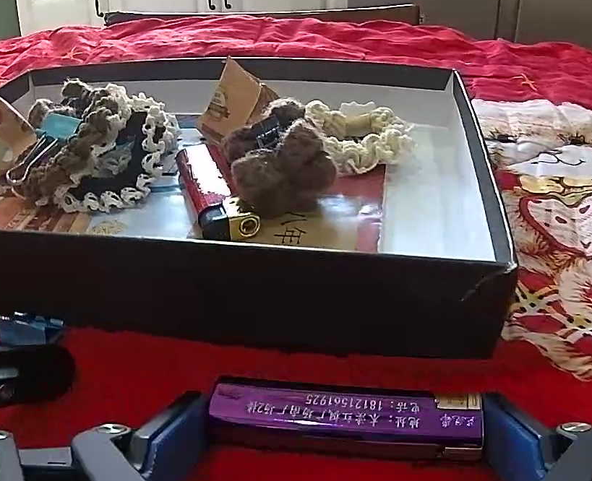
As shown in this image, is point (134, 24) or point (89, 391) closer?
point (89, 391)

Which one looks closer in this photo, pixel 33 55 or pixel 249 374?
pixel 249 374

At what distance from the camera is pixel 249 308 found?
0.17 meters

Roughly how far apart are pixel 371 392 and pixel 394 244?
3.76 inches

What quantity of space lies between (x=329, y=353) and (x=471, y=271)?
0.182ft

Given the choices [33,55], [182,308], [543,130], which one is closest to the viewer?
[182,308]

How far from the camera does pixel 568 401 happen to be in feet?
0.50

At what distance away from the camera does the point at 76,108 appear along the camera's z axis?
305 millimetres

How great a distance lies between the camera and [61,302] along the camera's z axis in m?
0.19

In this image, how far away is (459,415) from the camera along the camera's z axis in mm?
127

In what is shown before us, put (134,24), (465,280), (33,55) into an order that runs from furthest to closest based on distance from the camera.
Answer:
(134,24) → (33,55) → (465,280)

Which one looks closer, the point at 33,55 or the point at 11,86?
the point at 11,86

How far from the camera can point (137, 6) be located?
69.16 inches

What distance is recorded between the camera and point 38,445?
0.483 ft

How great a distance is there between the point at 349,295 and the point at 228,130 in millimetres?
144

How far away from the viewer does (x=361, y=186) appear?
0.857 feet

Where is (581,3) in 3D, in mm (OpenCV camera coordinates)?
(720, -630, 1156)

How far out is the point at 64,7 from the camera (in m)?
1.80

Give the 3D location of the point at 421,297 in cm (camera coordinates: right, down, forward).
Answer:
(3.8, 1.7, 15.9)

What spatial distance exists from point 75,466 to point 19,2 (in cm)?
228.3

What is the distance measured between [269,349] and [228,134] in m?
0.14

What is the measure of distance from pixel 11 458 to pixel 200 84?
314mm

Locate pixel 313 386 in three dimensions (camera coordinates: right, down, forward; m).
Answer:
(0.004, 0.039, 0.140)
